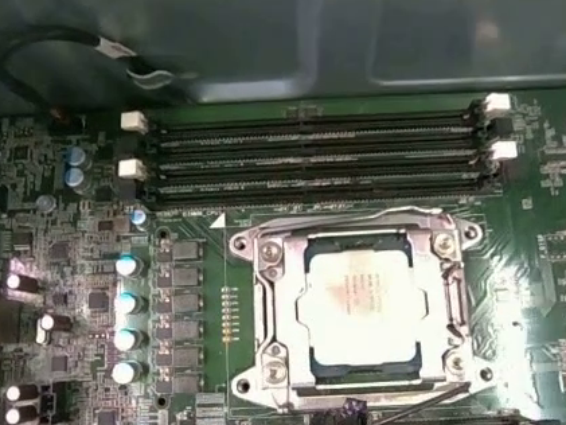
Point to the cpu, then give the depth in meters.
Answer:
[360,303], 0.206 meters

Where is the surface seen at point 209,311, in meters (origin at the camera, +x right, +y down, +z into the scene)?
(-0.030, 0.040, 0.215)

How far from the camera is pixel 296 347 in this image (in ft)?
0.669

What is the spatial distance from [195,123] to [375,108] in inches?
3.10

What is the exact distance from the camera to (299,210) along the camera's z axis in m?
0.224

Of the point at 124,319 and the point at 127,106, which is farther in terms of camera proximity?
the point at 127,106

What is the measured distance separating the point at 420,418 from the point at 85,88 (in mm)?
187

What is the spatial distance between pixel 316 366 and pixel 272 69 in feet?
0.393

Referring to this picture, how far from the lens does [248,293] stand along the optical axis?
0.216 metres

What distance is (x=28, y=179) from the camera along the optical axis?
0.767 feet

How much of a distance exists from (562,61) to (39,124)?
0.738 feet

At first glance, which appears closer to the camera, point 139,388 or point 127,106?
point 139,388

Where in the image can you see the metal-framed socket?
(266,316)

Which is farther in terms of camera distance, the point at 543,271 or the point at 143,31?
the point at 543,271

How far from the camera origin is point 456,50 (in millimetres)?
205

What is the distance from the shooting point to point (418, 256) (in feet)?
0.688

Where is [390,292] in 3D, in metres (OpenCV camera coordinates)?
(0.042, 0.031, 0.206)

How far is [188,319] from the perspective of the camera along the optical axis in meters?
0.213

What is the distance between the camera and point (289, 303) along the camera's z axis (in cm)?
20.8
